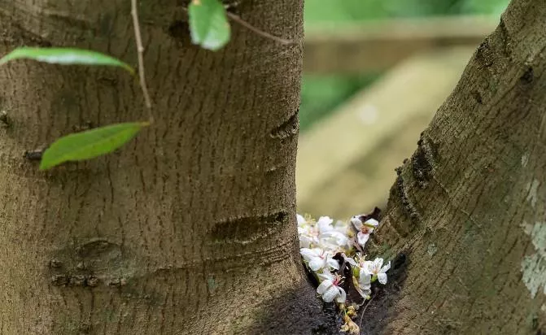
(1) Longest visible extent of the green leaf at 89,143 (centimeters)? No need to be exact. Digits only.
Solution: 8
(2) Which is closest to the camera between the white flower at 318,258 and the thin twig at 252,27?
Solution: thin twig
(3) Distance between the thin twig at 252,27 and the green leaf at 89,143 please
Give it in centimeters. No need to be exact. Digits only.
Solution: 16
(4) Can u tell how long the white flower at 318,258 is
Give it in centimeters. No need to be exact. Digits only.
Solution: 4
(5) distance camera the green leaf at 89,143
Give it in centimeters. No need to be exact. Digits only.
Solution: 63
